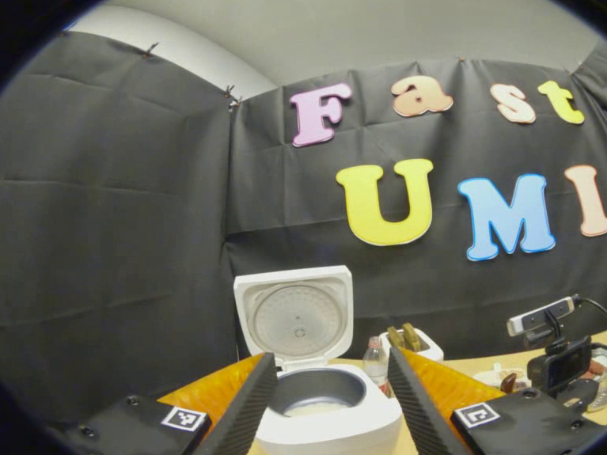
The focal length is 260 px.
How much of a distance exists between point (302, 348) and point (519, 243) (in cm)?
82.5

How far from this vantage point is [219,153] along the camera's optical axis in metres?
1.18

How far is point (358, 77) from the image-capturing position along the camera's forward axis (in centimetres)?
99.1

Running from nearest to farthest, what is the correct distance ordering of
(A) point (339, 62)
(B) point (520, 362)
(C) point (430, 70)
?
(B) point (520, 362) → (C) point (430, 70) → (A) point (339, 62)

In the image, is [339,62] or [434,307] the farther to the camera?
[339,62]

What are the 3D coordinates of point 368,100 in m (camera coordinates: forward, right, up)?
(0.955, 0.267, 0.640)

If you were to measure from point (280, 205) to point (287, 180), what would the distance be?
0.12 metres

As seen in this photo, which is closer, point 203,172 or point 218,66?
point 203,172

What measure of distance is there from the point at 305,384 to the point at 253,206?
2.748 feet

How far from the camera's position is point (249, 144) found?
1183 millimetres

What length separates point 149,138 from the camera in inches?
32.42

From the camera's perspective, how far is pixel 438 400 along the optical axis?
0.07 m

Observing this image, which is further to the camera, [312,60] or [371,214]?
[312,60]

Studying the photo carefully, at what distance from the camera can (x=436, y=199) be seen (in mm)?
802

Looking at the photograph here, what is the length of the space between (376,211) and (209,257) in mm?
716

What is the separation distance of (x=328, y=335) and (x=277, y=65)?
2.91 meters

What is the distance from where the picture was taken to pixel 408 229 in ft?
2.75

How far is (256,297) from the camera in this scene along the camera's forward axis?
53.0 cm

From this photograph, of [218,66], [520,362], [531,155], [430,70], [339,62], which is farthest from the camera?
[339,62]

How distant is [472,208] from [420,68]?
2.527 ft

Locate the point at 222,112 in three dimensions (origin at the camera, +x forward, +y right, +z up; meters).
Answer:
(1.221, -0.458, 0.718)

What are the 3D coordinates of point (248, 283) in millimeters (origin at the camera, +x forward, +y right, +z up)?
(515, -117, -133)

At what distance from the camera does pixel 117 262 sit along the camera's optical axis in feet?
2.20
